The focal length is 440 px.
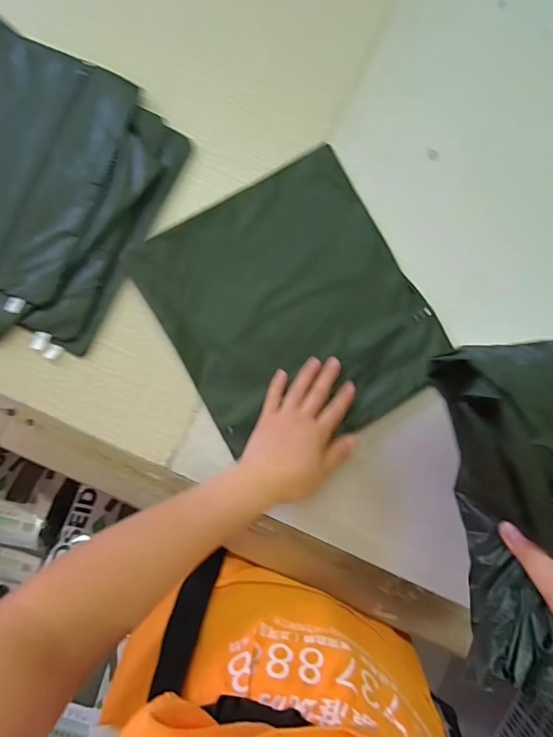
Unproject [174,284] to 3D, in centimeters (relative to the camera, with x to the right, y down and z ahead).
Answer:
(-11.1, -9.1, 47.4)

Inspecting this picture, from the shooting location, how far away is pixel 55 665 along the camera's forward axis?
26.8 cm

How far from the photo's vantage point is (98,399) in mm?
463

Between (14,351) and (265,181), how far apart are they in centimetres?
33.1

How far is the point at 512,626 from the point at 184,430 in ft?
1.077

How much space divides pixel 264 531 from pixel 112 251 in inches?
13.52

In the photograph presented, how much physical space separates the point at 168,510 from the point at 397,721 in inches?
9.12

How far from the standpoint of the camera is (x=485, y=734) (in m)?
1.254

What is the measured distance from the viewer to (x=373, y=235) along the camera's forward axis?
0.497 m

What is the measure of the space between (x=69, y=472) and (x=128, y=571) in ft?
0.589

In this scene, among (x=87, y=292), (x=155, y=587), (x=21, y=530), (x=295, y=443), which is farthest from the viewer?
(x=21, y=530)

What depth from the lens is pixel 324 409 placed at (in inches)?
17.91

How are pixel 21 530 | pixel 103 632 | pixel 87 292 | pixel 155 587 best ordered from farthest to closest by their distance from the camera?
pixel 21 530, pixel 87 292, pixel 155 587, pixel 103 632

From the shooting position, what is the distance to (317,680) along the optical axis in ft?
1.066

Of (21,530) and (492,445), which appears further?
(21,530)

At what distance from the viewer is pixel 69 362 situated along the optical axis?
1.511 ft

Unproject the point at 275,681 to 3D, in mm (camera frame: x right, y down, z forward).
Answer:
(0, 230, 321)

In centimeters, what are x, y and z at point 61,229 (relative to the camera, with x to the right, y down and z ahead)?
(-23.1, -15.0, 46.8)

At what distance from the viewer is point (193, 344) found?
1.542ft

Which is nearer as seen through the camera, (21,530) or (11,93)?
(11,93)

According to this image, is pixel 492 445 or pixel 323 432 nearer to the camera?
pixel 492 445

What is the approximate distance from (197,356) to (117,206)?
0.608 feet

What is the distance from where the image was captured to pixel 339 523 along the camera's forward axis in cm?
47.2
